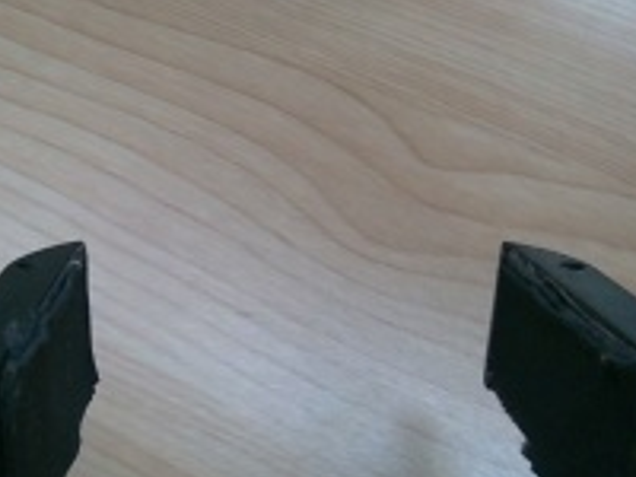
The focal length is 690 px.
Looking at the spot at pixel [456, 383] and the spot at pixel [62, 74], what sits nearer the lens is the spot at pixel [456, 383].
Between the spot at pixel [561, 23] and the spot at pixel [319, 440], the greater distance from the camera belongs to the spot at pixel [561, 23].
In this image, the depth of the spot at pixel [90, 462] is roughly five inches.
